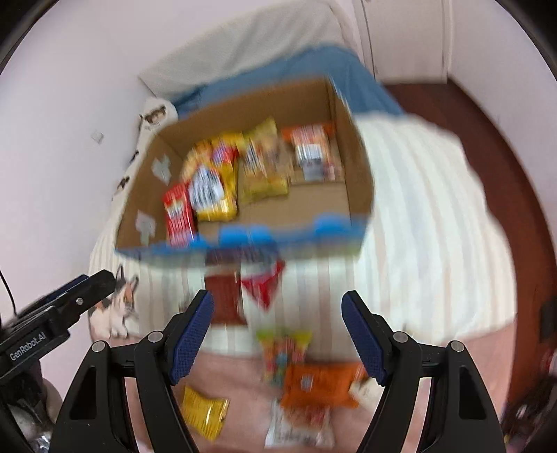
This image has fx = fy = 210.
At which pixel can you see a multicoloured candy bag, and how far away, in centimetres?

(x=284, y=352), 25.8 cm

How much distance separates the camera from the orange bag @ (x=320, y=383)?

22.6 cm

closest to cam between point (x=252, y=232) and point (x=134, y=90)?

point (x=252, y=232)

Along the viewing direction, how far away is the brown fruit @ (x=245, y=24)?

can't see any brown fruit

